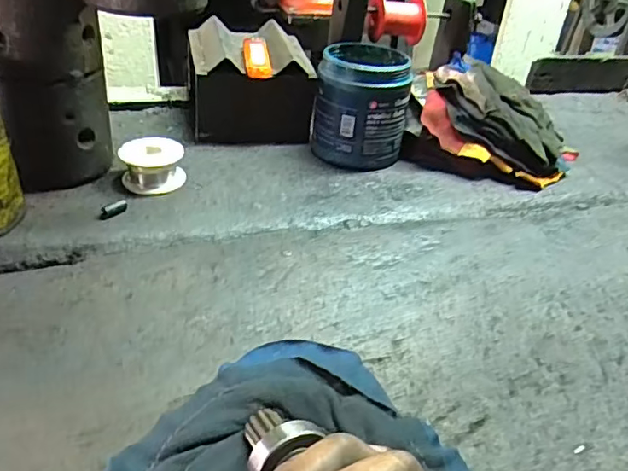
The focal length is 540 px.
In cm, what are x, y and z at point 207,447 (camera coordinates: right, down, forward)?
(-5.4, 10.8, 27.6)

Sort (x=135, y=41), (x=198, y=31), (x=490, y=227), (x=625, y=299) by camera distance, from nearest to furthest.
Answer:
(x=625, y=299)
(x=490, y=227)
(x=198, y=31)
(x=135, y=41)

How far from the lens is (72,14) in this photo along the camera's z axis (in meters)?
0.402

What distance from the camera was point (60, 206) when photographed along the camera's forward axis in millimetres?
444

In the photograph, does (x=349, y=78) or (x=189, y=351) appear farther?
(x=349, y=78)

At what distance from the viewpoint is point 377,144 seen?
20.68 inches

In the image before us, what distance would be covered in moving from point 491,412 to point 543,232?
223 millimetres

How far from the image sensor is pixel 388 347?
0.350 metres

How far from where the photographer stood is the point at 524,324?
0.379 m

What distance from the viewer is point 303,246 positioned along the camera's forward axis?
1.398ft

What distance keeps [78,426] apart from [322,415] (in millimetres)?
132

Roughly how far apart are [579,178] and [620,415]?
31.6 cm

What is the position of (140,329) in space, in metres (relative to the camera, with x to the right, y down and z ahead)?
(-0.112, 0.061, 0.352)

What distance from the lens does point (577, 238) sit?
0.478 metres

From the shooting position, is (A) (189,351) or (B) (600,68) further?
(B) (600,68)

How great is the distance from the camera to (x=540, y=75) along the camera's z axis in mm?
783

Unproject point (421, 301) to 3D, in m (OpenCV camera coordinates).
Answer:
(0.078, 0.048, 0.389)

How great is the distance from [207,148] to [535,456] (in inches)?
15.82

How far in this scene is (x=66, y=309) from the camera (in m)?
0.358

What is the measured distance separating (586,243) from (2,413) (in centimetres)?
45.5

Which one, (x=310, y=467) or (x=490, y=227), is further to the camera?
(x=490, y=227)

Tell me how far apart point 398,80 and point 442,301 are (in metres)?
0.221

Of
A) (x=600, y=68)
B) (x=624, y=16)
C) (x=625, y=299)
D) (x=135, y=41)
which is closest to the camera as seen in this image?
(x=625, y=299)
